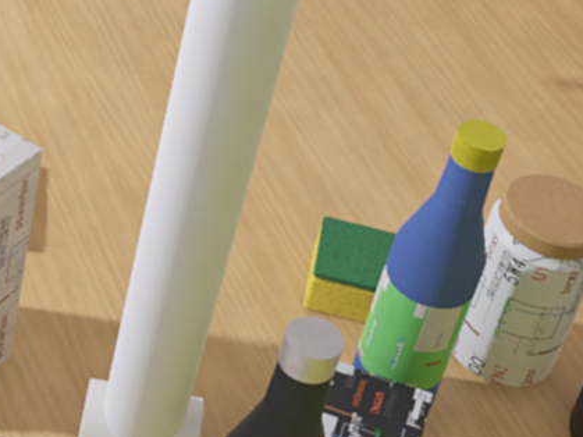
**What depth would a depth sensor at the camera report for the jar seen at column 532, row 279? (Unit: cm) Format: JSON**
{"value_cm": 110.1}

**I'd like to know the distance between the point at column 202, row 215 and the jar seen at column 532, row 279. (Unit: cm) Format: JSON**
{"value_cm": 41.0}

**Compared with the point at column 202, row 215, is the point at column 288, row 299 closer to the camera? Format: JSON**
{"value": false}

**Depth of the point at column 398, row 270 from the viewer? (Unit: cm) Format: JSON**
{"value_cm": 104.1}

**which is deeper the point at column 425, row 3 or the point at column 420, row 425
Format: JSON**
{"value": "point at column 425, row 3"}

